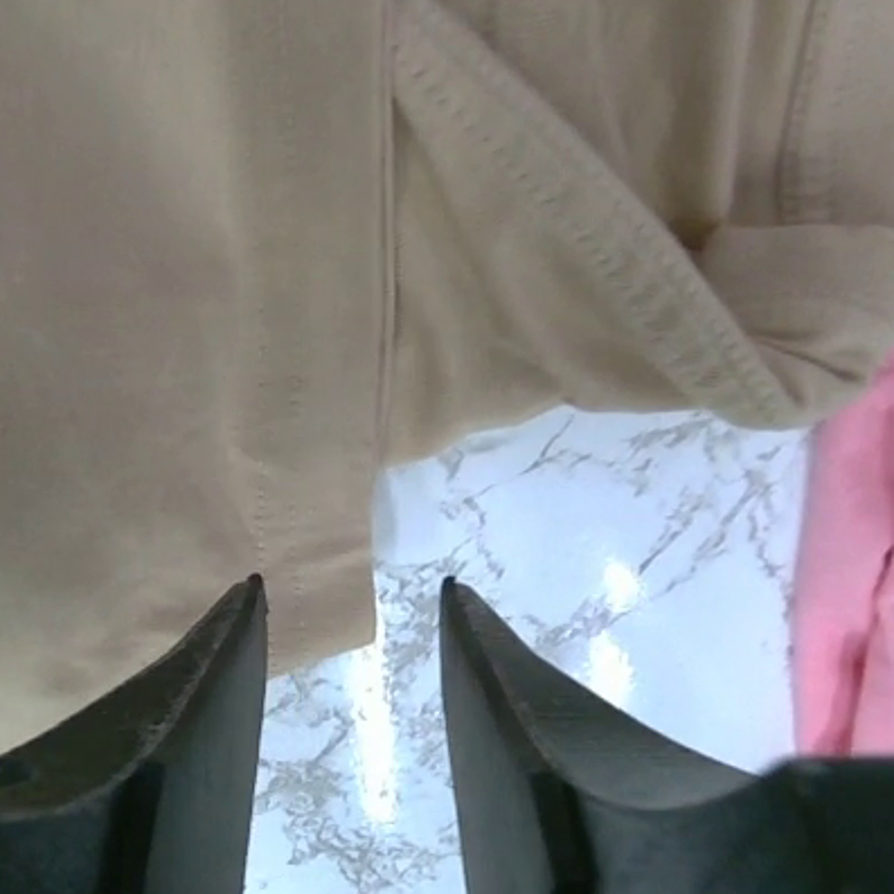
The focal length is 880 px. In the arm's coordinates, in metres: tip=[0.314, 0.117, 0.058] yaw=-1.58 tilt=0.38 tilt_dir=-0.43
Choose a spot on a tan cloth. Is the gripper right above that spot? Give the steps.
Tan cloth: pixel (75, 257)
Going straight down, the gripper lands at: (327, 511)
Offset right in the image ≈ -0.040 m
Offset up in the image ≈ 0.054 m
Image right, in the arm's axes = (cos(yaw), sin(yaw)) = (cos(-1.58), sin(-1.58)) = (-0.009, -1.000)
Image up, in the arm's axes = (-sin(yaw), cos(yaw)) = (1.000, -0.009)
Move = offset right * image right + offset up * image up = -0.040 * (-0.009, -1.000) + 0.054 * (1.000, -0.009) = (0.054, 0.040) m
Target = tip + move = (0.314, 0.117) + (0.054, 0.040) = (0.368, 0.157) m
Distance to move = sqrt(0.054^2 + 0.040^2) = 0.067 m
Lined up (within 0.02 m)? 0.067 >= 0.02, so no
